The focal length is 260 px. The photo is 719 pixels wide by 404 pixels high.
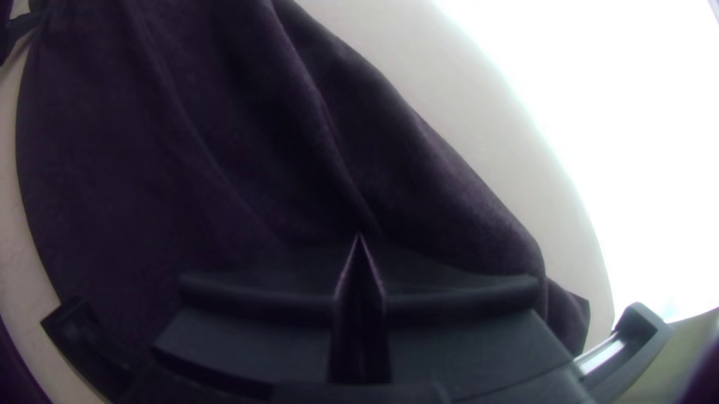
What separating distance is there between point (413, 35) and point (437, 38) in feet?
0.06

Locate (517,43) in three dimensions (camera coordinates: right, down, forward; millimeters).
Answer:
(148, -120, 186)

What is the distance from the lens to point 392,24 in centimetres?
13.0

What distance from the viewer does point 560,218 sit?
0.14 m

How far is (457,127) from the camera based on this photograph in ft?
0.41

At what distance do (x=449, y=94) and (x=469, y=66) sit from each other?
3.6 cm

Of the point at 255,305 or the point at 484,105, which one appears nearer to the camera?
the point at 255,305

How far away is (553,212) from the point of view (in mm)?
140

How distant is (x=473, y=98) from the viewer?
135 millimetres

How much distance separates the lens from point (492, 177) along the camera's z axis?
0.405ft

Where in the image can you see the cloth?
(188, 188)

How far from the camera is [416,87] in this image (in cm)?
12.2

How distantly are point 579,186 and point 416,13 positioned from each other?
19.6cm

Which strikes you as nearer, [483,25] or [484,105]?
[484,105]

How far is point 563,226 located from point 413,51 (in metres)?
0.16

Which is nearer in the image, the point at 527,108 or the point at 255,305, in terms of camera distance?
the point at 255,305

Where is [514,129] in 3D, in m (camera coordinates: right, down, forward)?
(0.100, -0.027, 0.143)

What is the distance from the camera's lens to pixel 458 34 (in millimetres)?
151
